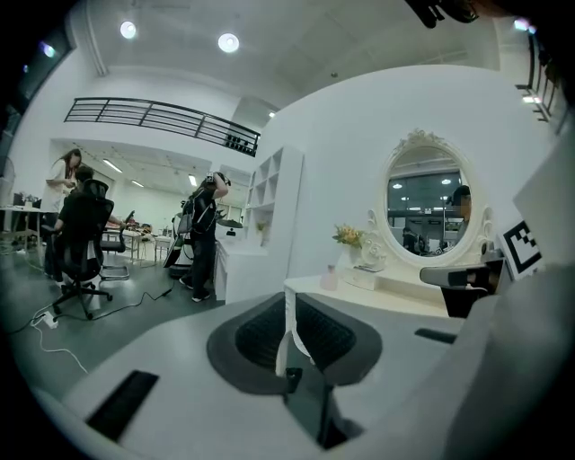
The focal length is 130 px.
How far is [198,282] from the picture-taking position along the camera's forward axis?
132.5 centimetres

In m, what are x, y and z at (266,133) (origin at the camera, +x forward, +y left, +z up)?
(2.757, 0.527, 2.233)

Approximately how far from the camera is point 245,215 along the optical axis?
2.01m

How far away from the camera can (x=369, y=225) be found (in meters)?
0.70

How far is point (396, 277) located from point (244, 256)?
40.05 inches

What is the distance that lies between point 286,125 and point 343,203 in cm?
192.1

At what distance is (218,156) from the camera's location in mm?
2722

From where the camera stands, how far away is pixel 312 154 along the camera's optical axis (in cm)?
128.0

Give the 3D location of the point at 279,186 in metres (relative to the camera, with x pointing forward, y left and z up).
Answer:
(1.245, 0.086, 0.403)

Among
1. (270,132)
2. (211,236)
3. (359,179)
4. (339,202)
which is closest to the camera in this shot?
(359,179)

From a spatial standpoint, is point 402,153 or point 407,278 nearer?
point 407,278

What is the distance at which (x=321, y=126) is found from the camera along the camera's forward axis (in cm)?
121.6

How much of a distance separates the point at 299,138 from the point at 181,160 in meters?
2.98

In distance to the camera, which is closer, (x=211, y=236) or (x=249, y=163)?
(x=211, y=236)

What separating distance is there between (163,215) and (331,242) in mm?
4736

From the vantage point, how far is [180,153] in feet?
7.41

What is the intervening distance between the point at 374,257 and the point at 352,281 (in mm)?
184

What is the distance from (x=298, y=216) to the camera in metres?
1.32

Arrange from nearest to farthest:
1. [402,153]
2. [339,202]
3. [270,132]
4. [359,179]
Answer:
1. [402,153]
2. [359,179]
3. [339,202]
4. [270,132]

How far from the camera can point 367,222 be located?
29.43 inches

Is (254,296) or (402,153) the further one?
(254,296)

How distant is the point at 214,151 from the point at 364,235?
11.289ft

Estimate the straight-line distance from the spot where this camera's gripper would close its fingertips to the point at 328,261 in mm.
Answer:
907

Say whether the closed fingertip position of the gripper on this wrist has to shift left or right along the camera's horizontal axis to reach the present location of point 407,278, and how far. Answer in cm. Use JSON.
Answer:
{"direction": "right", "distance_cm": 47.9}

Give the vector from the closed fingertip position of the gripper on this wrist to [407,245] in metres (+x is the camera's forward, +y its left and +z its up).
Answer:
(0.427, -0.570, -0.028)

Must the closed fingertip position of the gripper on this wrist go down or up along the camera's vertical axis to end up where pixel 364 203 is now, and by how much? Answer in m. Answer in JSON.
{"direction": "up", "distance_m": 0.213}

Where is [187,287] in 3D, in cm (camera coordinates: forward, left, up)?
(152.1, 139.6, -81.2)
